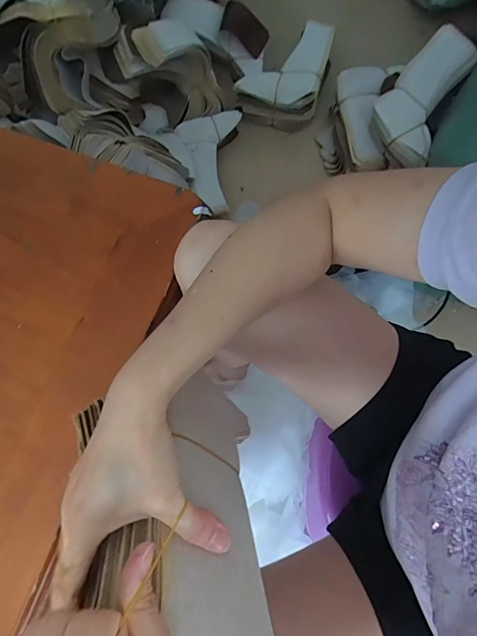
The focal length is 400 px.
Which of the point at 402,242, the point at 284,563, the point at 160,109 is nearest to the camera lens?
the point at 402,242

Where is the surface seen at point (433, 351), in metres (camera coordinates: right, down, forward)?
(0.242, 0.042, 0.491)

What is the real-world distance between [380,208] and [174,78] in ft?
2.88

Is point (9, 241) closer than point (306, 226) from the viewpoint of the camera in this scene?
No

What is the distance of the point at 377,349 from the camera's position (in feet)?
1.35

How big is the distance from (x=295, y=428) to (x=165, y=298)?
1.187 feet

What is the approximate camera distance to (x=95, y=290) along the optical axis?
454 millimetres

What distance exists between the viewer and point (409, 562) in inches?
14.30

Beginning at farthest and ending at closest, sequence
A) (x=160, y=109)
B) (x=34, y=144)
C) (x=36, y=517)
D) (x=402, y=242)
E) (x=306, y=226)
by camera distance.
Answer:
(x=160, y=109) > (x=34, y=144) > (x=36, y=517) > (x=306, y=226) > (x=402, y=242)

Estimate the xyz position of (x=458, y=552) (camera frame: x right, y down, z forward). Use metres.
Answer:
(0.153, 0.163, 0.274)

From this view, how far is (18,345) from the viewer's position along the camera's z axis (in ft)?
1.45

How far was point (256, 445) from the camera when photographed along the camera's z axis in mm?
683

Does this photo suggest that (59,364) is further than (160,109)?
No

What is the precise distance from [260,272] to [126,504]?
179 mm

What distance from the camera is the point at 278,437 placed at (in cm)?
68.2

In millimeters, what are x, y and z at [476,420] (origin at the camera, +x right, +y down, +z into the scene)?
(152, 66, 252)

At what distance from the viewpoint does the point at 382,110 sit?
0.88 m

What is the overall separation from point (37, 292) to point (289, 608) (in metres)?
0.43

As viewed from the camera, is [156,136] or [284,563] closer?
[284,563]

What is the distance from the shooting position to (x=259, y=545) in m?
0.65

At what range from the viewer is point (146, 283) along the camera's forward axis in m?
0.45

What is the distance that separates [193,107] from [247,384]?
0.70 meters

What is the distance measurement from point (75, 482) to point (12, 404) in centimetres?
23.8
